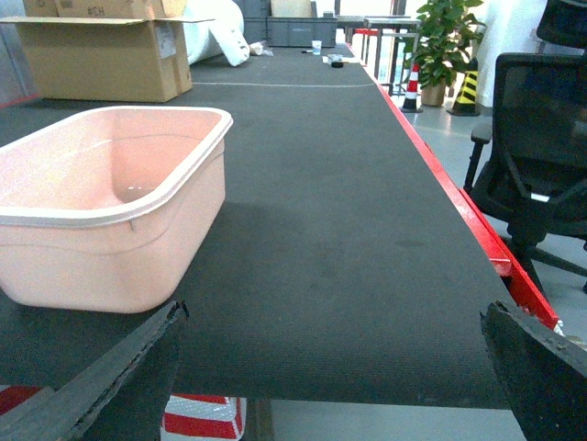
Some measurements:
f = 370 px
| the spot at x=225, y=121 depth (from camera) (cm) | 50.7 |
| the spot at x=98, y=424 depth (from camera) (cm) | 6.4 |
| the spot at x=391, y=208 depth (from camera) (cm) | 61.1 |
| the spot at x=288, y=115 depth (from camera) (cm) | 111.8 |
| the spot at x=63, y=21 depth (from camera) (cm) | 109.8 |
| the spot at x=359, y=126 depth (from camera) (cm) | 102.2 |
